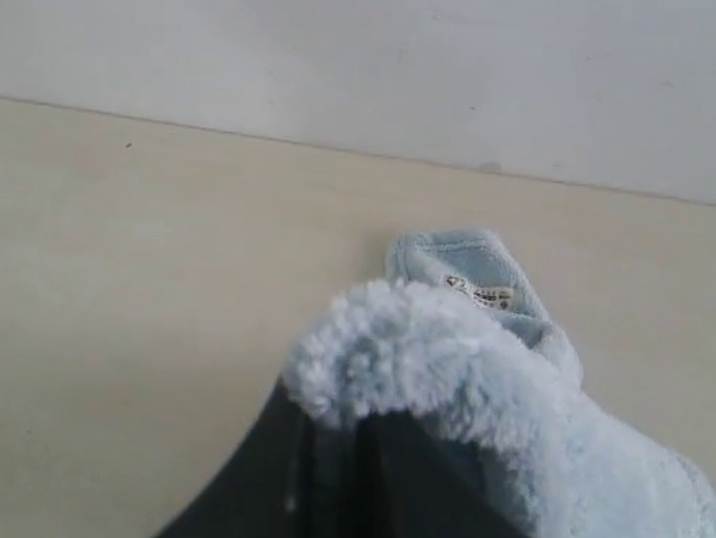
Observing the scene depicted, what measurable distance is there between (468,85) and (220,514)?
54.1cm

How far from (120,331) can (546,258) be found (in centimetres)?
34.0

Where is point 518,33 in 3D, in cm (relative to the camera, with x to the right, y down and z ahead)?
(11.9, -17.5, 52.1)

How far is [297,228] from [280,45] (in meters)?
0.164

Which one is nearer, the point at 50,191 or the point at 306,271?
the point at 306,271

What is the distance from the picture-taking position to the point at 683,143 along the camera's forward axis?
540 mm

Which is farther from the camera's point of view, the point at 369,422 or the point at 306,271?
the point at 306,271

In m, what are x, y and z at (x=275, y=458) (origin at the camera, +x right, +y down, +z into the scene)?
(-0.010, 0.023, 0.087)

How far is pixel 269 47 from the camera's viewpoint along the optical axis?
0.625 m

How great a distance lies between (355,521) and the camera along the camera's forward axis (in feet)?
0.315

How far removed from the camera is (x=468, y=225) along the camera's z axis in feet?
1.959

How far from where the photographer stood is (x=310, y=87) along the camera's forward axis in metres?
0.642

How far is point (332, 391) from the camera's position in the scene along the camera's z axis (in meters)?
0.115

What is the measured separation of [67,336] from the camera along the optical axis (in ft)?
1.827

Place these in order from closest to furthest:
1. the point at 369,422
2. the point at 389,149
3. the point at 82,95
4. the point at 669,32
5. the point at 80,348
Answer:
the point at 369,422
the point at 669,32
the point at 80,348
the point at 389,149
the point at 82,95

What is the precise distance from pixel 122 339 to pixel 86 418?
0.069m

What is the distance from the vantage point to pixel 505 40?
530 millimetres

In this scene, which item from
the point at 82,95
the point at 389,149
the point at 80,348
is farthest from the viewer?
the point at 82,95

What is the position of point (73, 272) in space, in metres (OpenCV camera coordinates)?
(-0.248, 0.003, 0.609)

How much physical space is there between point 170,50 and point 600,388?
49.1 cm

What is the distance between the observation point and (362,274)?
1.878ft

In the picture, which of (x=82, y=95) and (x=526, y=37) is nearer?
(x=526, y=37)

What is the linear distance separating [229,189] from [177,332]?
0.574 ft
